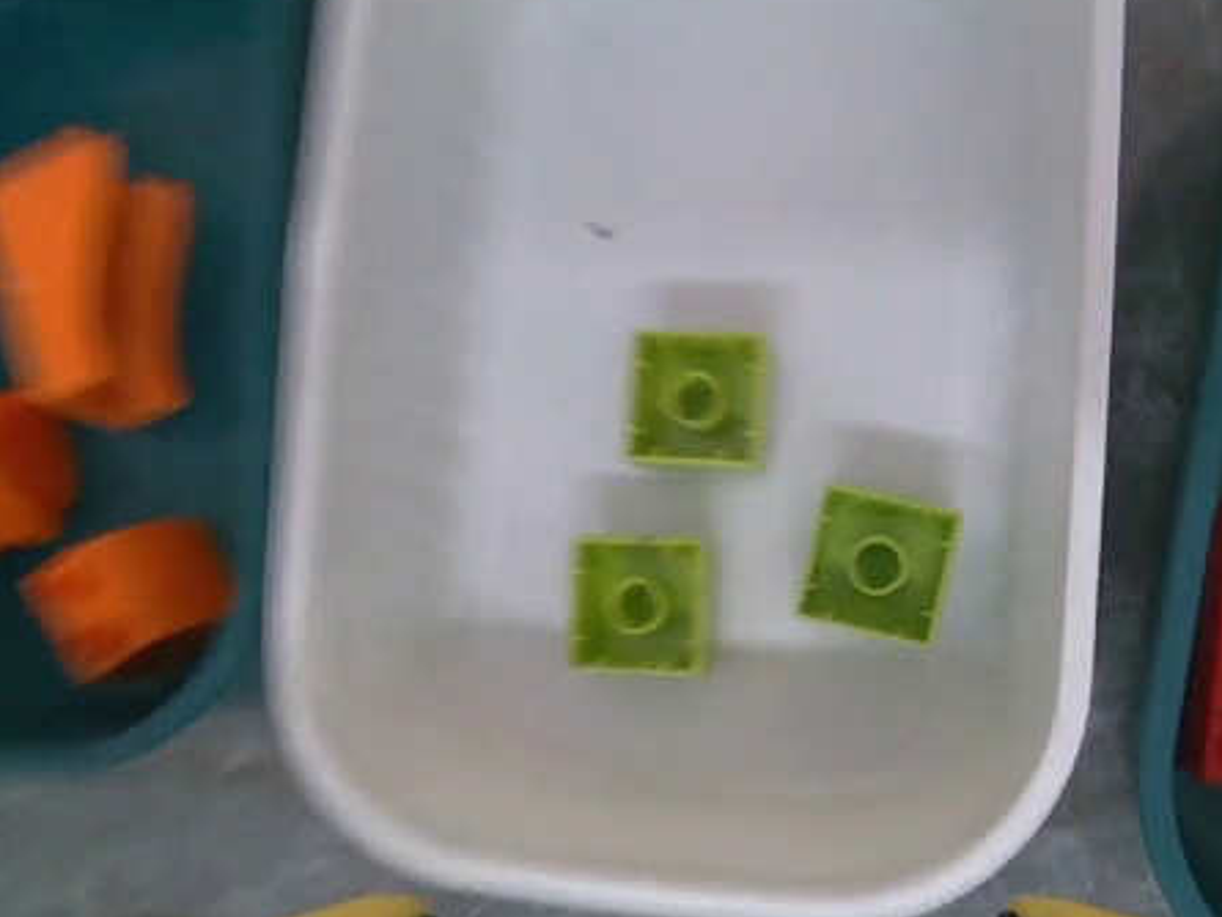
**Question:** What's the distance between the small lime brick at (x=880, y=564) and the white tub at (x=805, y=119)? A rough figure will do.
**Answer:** Approx. 12cm

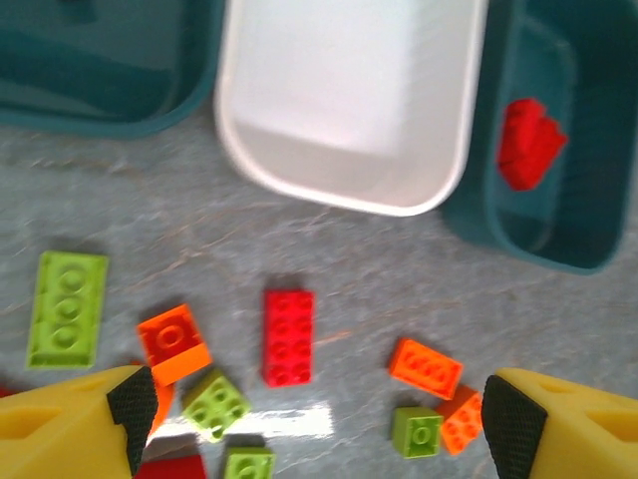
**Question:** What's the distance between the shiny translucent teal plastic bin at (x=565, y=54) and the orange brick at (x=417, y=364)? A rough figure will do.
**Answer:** Approx. 34cm

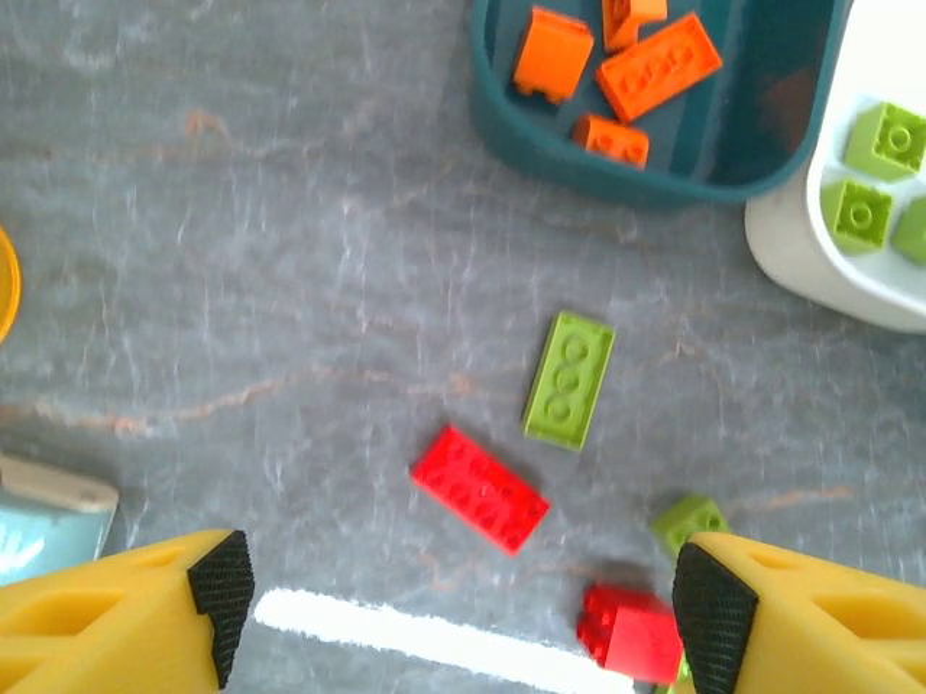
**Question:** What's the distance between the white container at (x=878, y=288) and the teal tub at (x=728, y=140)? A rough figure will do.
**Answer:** Approx. 11cm

